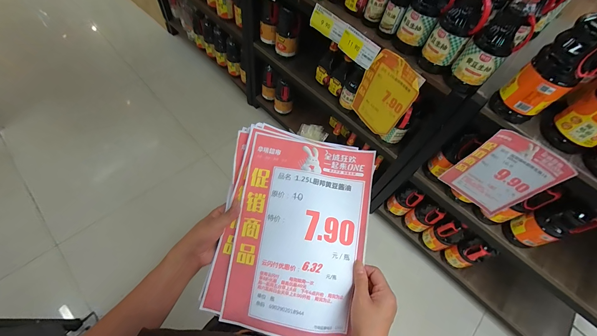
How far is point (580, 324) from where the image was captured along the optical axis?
1.18m

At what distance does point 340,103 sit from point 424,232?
2.409 feet

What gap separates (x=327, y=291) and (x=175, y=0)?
2.07 metres

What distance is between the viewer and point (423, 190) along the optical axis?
1096 millimetres

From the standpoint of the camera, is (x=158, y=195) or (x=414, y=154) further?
(x=158, y=195)

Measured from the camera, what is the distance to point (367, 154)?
42.0cm

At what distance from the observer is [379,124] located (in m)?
0.99

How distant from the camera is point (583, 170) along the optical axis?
25.81 inches

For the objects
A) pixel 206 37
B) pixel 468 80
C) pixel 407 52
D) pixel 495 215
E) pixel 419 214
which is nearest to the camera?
pixel 468 80

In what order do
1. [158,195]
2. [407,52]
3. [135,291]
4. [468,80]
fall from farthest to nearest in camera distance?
[158,195], [407,52], [468,80], [135,291]

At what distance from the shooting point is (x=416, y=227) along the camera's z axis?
4.075 ft

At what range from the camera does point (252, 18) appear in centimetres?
121.7

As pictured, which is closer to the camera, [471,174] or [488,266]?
[471,174]

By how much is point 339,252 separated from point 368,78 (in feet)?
2.39

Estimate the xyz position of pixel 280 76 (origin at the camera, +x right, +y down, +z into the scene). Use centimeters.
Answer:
(-10.0, -50.2, 140.4)

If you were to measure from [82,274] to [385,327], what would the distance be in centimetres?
158.0

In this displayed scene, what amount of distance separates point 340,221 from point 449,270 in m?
1.11

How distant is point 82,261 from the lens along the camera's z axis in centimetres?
128.3

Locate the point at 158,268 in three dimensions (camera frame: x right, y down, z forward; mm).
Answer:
(-203, 146, 371)

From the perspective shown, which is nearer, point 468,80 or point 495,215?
point 468,80

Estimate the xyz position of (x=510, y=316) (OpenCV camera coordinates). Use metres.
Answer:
(0.981, 0.687, 1.182)

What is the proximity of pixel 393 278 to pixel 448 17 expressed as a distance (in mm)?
1259

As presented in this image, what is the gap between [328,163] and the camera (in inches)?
16.96
